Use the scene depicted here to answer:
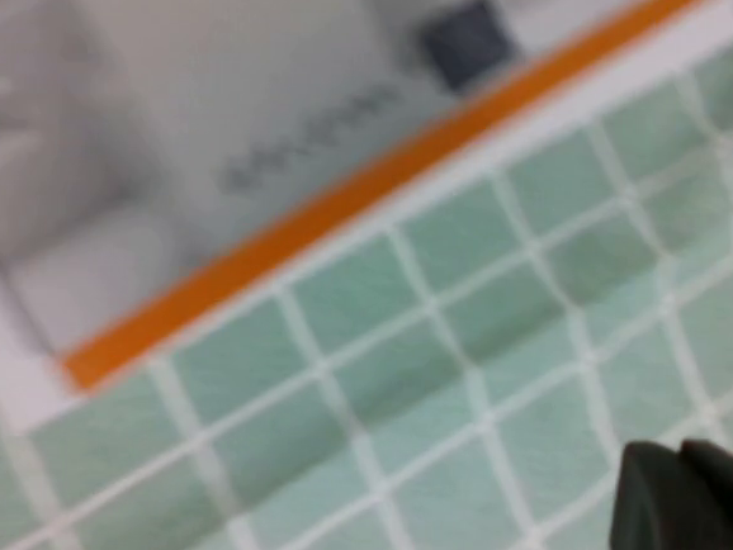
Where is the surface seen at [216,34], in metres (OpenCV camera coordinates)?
(-0.024, -0.038, 0.123)

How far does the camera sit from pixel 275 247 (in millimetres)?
125

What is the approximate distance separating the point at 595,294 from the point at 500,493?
7.6 cm

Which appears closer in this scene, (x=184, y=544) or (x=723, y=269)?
(x=184, y=544)

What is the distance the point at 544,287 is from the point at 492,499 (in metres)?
0.074

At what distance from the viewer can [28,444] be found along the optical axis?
213 millimetres

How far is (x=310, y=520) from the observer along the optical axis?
0.236 m

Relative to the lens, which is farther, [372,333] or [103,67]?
[372,333]

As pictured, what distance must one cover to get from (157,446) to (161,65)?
13.5 cm

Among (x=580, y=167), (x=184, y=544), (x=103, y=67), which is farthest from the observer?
(x=580, y=167)

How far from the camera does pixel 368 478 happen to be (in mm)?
242

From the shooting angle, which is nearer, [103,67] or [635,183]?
[103,67]

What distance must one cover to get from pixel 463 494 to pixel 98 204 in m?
0.175

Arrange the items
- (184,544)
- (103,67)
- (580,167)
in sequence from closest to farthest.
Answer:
(103,67) < (184,544) < (580,167)

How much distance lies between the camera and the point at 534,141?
0.714 feet

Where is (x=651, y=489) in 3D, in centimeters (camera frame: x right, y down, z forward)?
(3.6, 2.7, 9.8)

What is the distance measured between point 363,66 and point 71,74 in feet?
0.152

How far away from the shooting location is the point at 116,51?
0.389 feet

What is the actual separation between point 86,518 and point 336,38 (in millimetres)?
158

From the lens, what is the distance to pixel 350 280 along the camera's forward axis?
9.55 inches

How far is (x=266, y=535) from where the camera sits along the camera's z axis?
0.761 feet

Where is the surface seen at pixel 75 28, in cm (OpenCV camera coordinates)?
(-4.4, -3.7, 11.7)

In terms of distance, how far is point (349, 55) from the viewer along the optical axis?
0.130 metres
